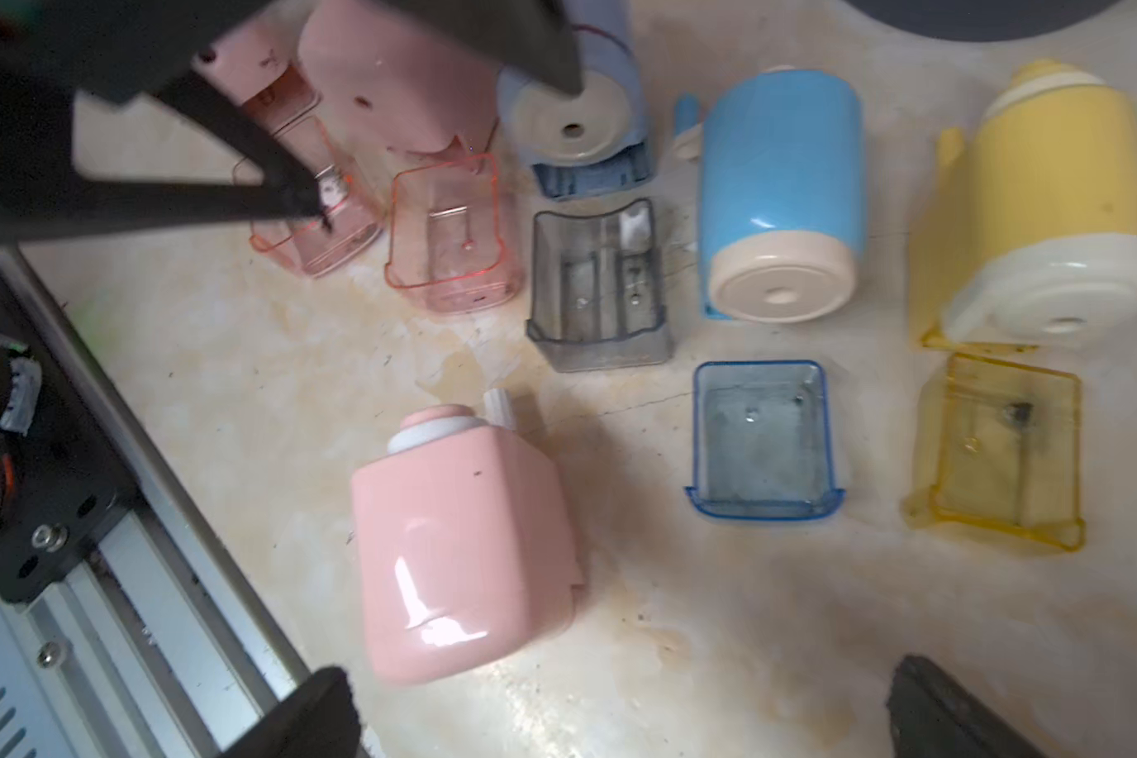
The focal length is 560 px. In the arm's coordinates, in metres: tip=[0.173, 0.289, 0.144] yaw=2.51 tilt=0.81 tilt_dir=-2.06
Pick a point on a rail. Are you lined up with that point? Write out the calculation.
Rail: at (102, 592)
Where the gripper would land if lowered straight down: (669, 649)
Error right in the image ≈ -0.271 m
Error up in the image ≈ 0.018 m
Image right, in the arm's axes = (cos(yaw), sin(yaw)) = (cos(2.51), sin(2.51)) = (-0.807, 0.590)
Image up, in the arm's axes = (-sin(yaw), cos(yaw)) = (-0.590, -0.807)
Move = error right × image right + error up × image up = -0.271 × (-0.807, 0.590) + 0.018 × (-0.590, -0.807) = (0.208, -0.174) m
Target = tip + move = (0.173, 0.289) + (0.208, -0.174) = (0.381, 0.115) m
Length of the move = √(0.208² + (-0.174)²) = 0.271 m
Lined up (within 0.02 m)? 0.271 ≥ 0.02, so no
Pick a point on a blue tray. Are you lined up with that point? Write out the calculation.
Blue tray: at (763, 441)
Where the gripper would land if lowered straight down: (669, 649)
Error right in the image ≈ 0.042 m
Error up in the image ≈ 0.078 m
Image right, in the arm's axes = (cos(yaw), sin(yaw)) = (cos(2.51), sin(2.51)) = (-0.807, 0.590)
Image up, in the arm's axes = (-sin(yaw), cos(yaw)) = (-0.590, -0.807)
Move = error right × image right + error up × image up = 0.042 × (-0.807, 0.590) + 0.078 × (-0.590, -0.807) = (-0.080, -0.038) m
Target = tip + move = (0.173, 0.289) + (-0.080, -0.038) = (0.093, 0.251) m
Length of the move = √((-0.080)² + (-0.038)²) = 0.089 m
Lined up (within 0.02 m)? 0.089 ≥ 0.02, so no
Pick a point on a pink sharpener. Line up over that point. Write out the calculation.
Pink sharpener: at (461, 540)
Where the gripper would land if lowered straight down: (669, 649)
Error right in the image ≈ -0.057 m
Error up in the image ≈ 0.032 m
Image right, in the arm's axes = (cos(yaw), sin(yaw)) = (cos(2.51), sin(2.51)) = (-0.807, 0.590)
Image up, in the arm's axes = (-sin(yaw), cos(yaw)) = (-0.590, -0.807)
Move = error right × image right + error up × image up = -0.057 × (-0.807, 0.590) + 0.032 × (-0.590, -0.807) = (0.027, -0.059) m
Target = tip + move = (0.173, 0.289) + (0.027, -0.059) = (0.200, 0.230) m
Length of the move = √(0.027² + (-0.059)²) = 0.065 m
Lined up to begin with (within 0.02 m)? 0.065 ≥ 0.02, so no
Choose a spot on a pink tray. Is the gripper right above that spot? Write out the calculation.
Pink tray: at (450, 235)
Where the gripper would land if lowered straight down: (669, 649)
Error right in the image ≈ -0.109 m
Error up in the image ≈ 0.184 m
Image right, in the arm's axes = (cos(yaw), sin(yaw)) = (cos(2.51), sin(2.51)) = (-0.807, 0.590)
Image up, in the arm's axes = (-sin(yaw), cos(yaw)) = (-0.590, -0.807)
Move = error right × image right + error up × image up = -0.109 × (-0.807, 0.590) + 0.184 × (-0.590, -0.807) = (-0.021, -0.213) m
Target = tip + move = (0.173, 0.289) + (-0.021, -0.213) = (0.152, 0.076) m
Length of the move = √((-0.021)² + (-0.213)²) = 0.214 m
Lined up (within 0.02 m)? 0.214 ≥ 0.02, so no
